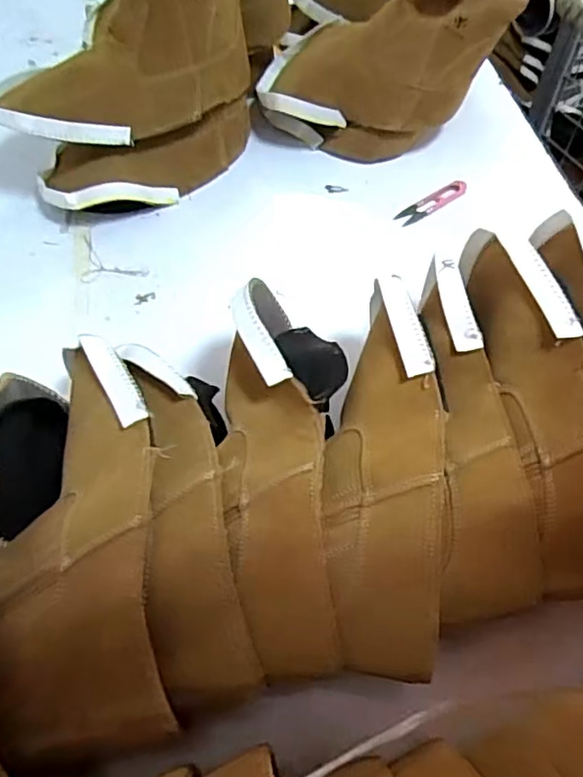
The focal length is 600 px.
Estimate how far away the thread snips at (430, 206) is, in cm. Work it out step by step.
Opposite edges: (395, 221), (464, 181)
Actual size ≈ 9.4 cm
Size in the image = √((464 − 395)² + (221 − 181)²) = 80 px
Distance = focal length × actual size ÷ size in the image = 600 × 9.4 ÷ 80 = 70.5 cm
